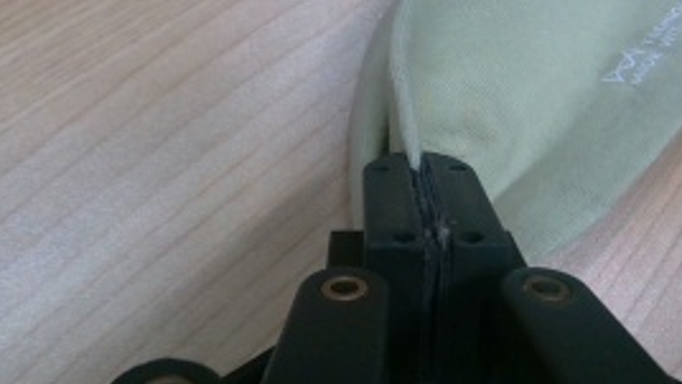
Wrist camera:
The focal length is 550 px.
(1) So how far away from us is the spot at 400,314 in this picture?
Solution: 7.9 cm.
(2) What is the distance between the fabric near 571,41 and the spot at 354,24, measured point to point?
Solution: 5.3 cm.
(3) So how far is the spot at 494,52 from the spot at 225,219?
Solution: 7.0 cm.
(4) How far is the spot at 263,36 from me, looking through this camera?
Solution: 13.5 cm.
(5) Compute the depth of the fabric near 571,41 in camera coordinates.
Solution: 12.6 cm.
